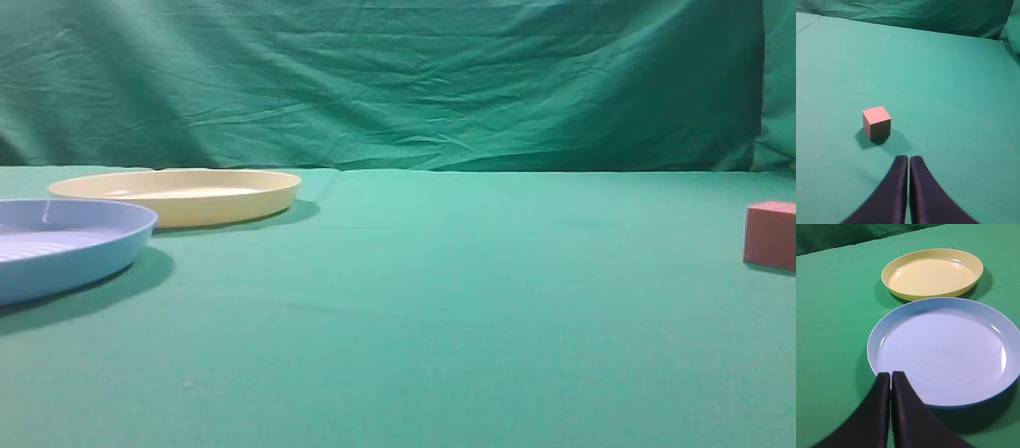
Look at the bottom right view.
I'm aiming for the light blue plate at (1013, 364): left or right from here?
right

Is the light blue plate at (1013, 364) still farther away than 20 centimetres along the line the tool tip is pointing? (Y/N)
N

